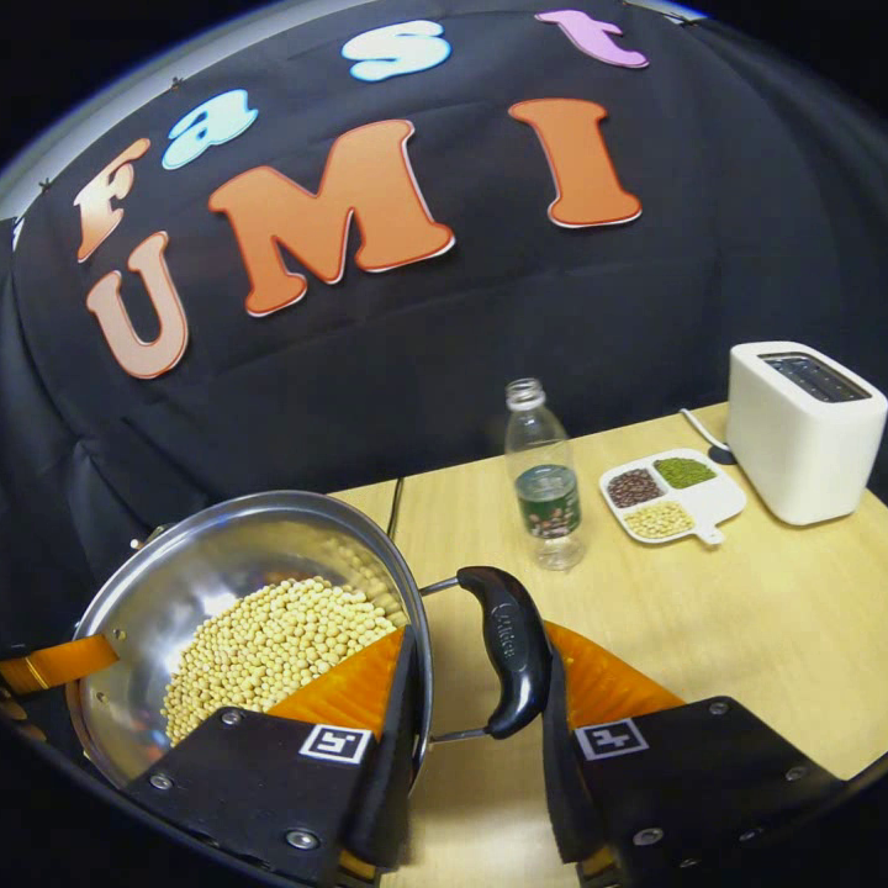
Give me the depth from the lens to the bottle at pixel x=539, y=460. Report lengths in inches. 13.9 in
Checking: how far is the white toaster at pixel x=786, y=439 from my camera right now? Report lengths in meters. 0.309 m
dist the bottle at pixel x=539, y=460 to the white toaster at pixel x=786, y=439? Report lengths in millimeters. 268 mm
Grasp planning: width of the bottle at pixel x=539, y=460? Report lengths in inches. 2.3 in
